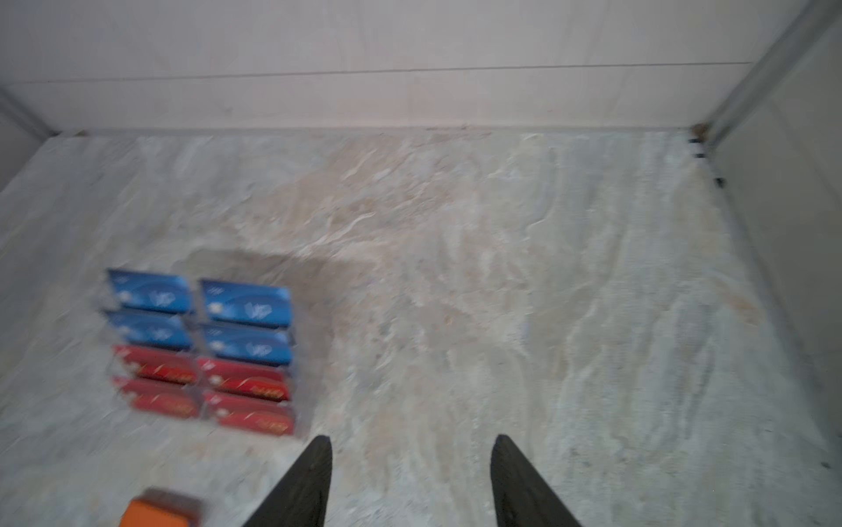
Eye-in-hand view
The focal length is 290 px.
Query: Would nudging the camera leftward bring the red credit card located at [150, 396] closer to the middle of the view?
Result: yes
Query: Sweeping upward from the bottom border of the picture, would the red credit card located at [150, 396] be reached before the blue card located at [235, 302]?
Result: yes
